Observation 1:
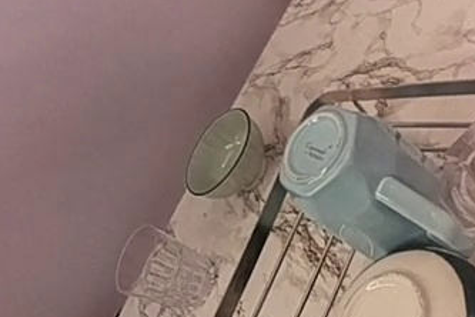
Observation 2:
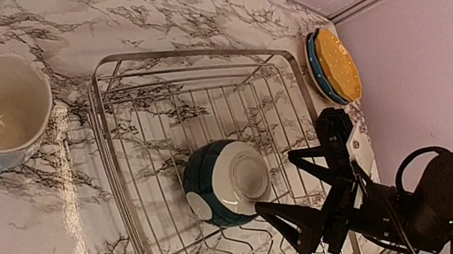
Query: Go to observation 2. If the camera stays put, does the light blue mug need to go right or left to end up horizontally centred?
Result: right
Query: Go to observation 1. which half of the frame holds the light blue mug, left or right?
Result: right
